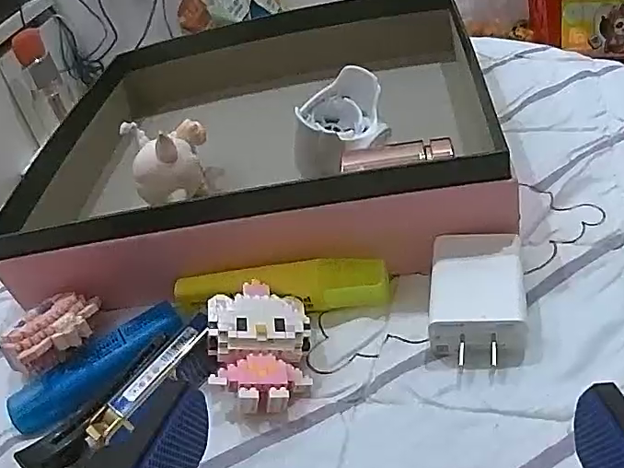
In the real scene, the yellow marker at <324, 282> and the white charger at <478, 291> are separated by 3 inches, point to point.
